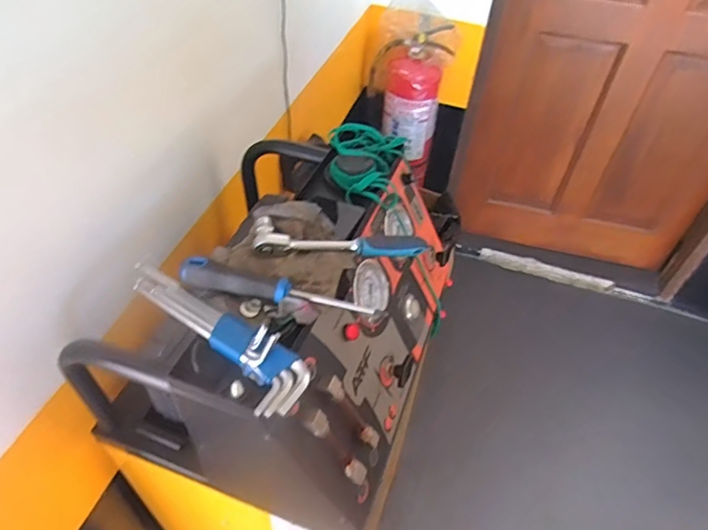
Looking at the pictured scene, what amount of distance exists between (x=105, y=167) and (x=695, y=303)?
178.3cm

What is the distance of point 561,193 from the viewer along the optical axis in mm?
1710

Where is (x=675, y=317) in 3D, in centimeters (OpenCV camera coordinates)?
(108.2, 17.8, 173.5)

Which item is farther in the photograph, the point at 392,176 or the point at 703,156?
the point at 703,156

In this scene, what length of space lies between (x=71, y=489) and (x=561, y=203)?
158.4 centimetres

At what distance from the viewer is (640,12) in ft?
4.012

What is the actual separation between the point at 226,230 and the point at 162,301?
429 millimetres

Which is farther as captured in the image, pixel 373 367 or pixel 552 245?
pixel 552 245

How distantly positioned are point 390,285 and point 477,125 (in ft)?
3.635

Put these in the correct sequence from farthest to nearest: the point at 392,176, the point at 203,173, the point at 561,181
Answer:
the point at 561,181 > the point at 203,173 > the point at 392,176

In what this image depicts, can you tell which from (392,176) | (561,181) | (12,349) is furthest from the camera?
(561,181)

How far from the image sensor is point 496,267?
6.118ft

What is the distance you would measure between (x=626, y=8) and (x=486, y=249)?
2.796 feet

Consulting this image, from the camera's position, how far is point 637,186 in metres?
1.609

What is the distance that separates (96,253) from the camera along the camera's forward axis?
0.640 m

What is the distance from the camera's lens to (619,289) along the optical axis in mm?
1767

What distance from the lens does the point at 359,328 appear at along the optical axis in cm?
59.3

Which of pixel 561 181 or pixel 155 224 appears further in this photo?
pixel 561 181

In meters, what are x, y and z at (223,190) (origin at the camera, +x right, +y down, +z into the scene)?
(-0.221, -0.127, 0.873)

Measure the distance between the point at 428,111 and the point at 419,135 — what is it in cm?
7.7

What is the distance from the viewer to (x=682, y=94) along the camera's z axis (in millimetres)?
1362

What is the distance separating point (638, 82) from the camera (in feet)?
4.576

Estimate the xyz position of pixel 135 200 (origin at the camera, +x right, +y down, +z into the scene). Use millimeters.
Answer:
(-295, -87, 697)
